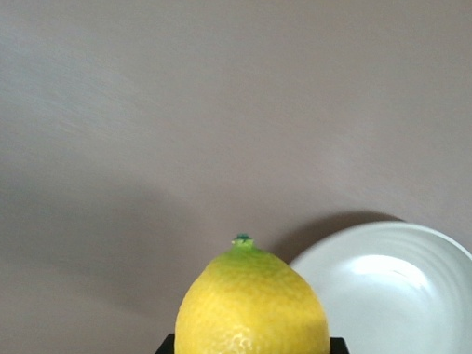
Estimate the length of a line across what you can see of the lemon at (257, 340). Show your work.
Real size ~ 5.7 cm
Endpoints: (175, 340), (329, 340)
Apparent size = 329 - 175 = 154 px
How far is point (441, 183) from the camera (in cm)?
28.2
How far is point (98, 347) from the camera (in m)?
0.255
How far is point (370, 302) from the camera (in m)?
0.280
